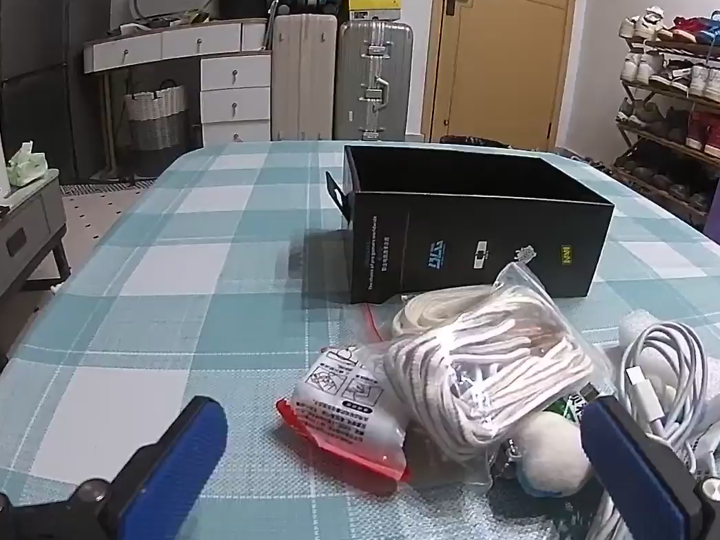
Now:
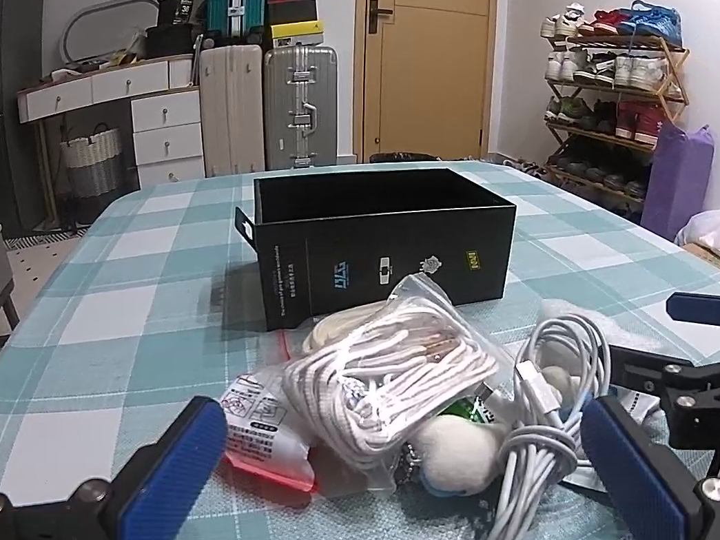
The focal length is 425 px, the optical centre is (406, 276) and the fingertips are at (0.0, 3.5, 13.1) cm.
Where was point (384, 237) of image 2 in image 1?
[482, 220]
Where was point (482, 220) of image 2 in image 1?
[580, 215]
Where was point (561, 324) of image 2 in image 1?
[665, 332]
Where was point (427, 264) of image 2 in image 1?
[523, 253]
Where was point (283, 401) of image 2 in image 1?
[381, 382]
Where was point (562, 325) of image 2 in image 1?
[665, 332]
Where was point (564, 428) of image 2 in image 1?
[666, 437]
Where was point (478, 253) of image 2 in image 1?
[572, 248]
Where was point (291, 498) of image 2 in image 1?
[377, 485]
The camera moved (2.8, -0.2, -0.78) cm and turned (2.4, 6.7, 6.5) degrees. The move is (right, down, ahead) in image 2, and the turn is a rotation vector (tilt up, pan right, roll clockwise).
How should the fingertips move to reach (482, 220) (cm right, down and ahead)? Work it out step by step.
Match in image 1: (580, 215)
Lens distortion: too large to triangulate
Estimated depth ≈ 28.2 cm
Right of the camera ≈ 5.2 cm
Down from the camera ≈ -3.8 cm
Offset = (right, down, depth) - fingertips = (5.2, -3.8, 28.2) - (0.0, 3.5, 13.1) = (5.2, -7.3, 15.1) cm
Between the fingers? no
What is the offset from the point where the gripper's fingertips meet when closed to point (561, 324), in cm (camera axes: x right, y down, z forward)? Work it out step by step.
Match in image 1: (665, 332)
Lens distortion: too large to triangulate
Estimated depth ≈ 18.1 cm
Right of the camera ≈ 7.0 cm
Down from the camera ≈ 2.2 cm
Offset = (right, down, depth) - fingertips = (7.0, 2.2, 18.1) - (0.0, 3.5, 13.1) = (7.0, -1.3, 5.0) cm
Between the fingers? no
